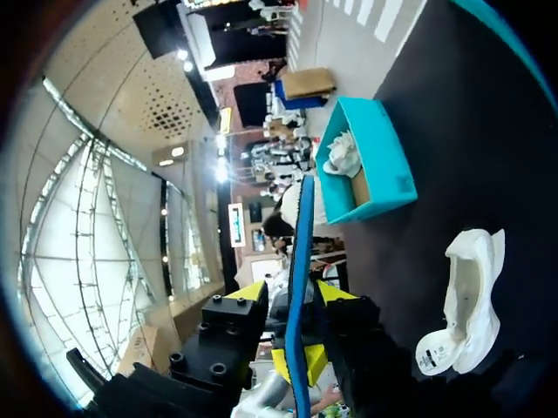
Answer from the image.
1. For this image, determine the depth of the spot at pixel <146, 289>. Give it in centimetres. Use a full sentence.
The distance from the camera to the spot at pixel <146, 289> is 367.2 centimetres.
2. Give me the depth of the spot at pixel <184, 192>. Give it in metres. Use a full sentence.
The distance between the lens and the spot at pixel <184, 192> is 5.838 metres.
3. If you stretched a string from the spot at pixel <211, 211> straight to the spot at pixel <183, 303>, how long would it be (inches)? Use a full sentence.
The segment joining the spot at pixel <211, 211> and the spot at pixel <183, 303> has a length of 140.6 inches.
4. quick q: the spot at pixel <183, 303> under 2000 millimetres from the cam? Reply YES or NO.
NO
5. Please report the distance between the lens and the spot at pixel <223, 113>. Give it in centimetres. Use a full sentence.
From the viewpoint of this photo, the spot at pixel <223, 113> is 534.5 centimetres away.
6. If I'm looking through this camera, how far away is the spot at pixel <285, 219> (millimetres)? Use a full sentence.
Along the camera's viewing axis, the spot at pixel <285, 219> is 1297 millimetres out.
